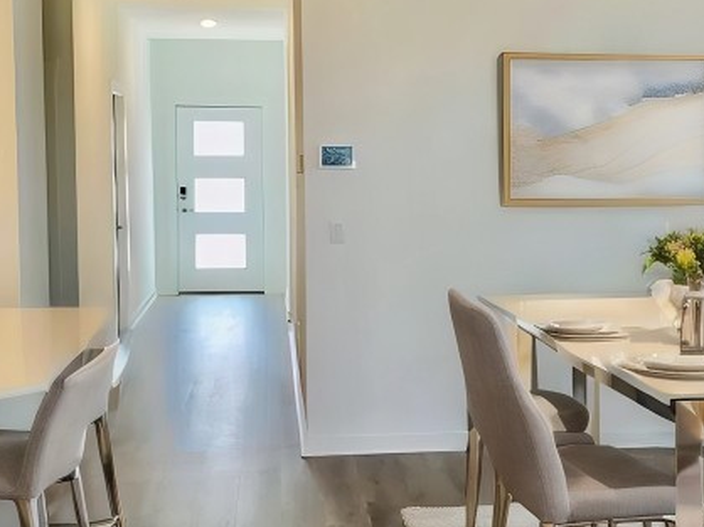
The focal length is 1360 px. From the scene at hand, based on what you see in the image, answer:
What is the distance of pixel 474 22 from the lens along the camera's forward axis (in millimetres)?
6068

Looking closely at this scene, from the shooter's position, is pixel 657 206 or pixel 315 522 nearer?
pixel 315 522

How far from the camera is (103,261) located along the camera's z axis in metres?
9.16

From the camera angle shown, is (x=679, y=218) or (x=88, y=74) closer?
(x=679, y=218)

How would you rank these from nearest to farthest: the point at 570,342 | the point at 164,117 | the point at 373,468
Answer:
the point at 570,342 → the point at 373,468 → the point at 164,117

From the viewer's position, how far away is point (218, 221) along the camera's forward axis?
46.5 feet

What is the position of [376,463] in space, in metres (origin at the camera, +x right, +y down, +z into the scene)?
(0.11, 0.88, 5.90)

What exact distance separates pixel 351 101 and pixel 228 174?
819cm

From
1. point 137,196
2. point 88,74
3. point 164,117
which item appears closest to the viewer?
point 88,74

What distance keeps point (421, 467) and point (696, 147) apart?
76.7 inches

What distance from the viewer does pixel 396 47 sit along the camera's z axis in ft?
19.8

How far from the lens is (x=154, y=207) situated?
13.7 meters

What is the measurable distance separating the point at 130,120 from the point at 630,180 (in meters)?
5.93

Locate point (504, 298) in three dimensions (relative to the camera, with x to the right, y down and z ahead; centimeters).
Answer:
(58, 13, 511)

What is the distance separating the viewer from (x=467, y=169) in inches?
241

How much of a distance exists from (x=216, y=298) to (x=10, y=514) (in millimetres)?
9170

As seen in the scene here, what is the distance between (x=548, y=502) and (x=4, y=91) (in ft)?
11.4

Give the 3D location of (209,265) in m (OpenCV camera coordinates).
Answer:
(-1.46, 0.02, 14.24)

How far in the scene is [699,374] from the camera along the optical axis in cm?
335

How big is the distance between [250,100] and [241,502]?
9.21m

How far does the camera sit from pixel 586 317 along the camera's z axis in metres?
4.56

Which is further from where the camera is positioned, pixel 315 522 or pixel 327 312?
pixel 327 312

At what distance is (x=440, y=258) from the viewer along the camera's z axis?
20.1 feet
